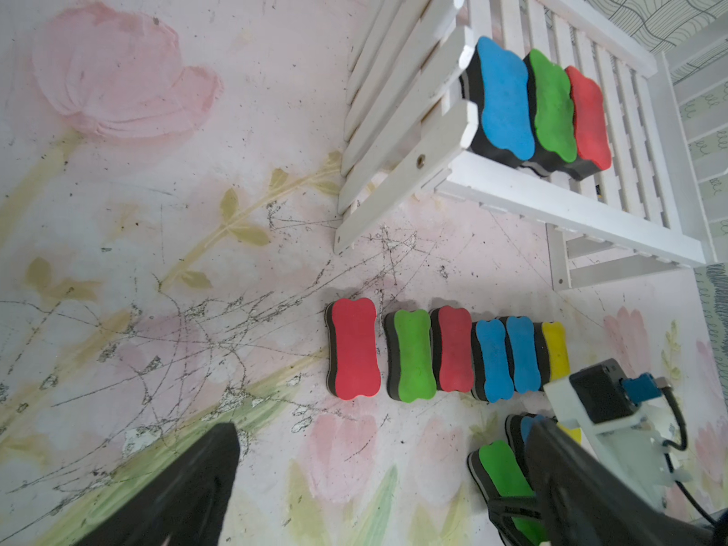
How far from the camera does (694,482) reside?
1.325ft

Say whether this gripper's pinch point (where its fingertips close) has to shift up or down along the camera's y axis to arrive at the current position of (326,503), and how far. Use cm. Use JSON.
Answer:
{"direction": "down", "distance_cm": 11.0}

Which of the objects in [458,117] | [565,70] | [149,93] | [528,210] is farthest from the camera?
[149,93]

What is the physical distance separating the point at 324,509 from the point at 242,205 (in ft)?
0.732

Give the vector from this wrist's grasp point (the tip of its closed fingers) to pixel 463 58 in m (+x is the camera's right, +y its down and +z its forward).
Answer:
(0.037, -0.136, 0.033)

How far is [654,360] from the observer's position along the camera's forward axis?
427 millimetres

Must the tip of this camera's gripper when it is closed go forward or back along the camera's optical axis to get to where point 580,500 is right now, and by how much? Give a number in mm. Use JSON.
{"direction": "back", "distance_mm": 25}

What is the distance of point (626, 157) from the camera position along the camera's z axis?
24.4 cm

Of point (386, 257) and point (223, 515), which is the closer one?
point (223, 515)

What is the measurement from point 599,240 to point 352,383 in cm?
20.1

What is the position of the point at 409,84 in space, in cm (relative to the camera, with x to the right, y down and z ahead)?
(2.9, -10.9, 18.5)

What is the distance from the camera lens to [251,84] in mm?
273

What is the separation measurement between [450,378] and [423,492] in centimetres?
9.1

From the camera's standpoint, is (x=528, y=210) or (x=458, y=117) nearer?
(x=458, y=117)

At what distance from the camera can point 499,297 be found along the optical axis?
0.335 meters

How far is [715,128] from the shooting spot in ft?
0.815

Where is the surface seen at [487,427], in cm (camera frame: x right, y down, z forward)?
(12.2, 14.1, 29.6)

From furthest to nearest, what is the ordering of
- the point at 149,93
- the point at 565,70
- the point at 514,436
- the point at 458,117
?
the point at 514,436
the point at 149,93
the point at 565,70
the point at 458,117

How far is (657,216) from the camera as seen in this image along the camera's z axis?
0.802 ft

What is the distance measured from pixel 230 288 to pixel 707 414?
27.64 inches

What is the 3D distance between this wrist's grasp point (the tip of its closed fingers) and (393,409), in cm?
18.0

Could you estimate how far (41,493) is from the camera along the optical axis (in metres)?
0.180

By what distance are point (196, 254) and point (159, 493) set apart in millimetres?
187

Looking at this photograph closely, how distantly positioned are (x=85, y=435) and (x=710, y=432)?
755mm

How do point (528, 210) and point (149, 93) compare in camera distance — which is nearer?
point (528, 210)

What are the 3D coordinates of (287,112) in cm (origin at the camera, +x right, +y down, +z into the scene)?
(-6.9, -13.6, 28.0)

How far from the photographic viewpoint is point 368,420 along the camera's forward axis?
0.254 m
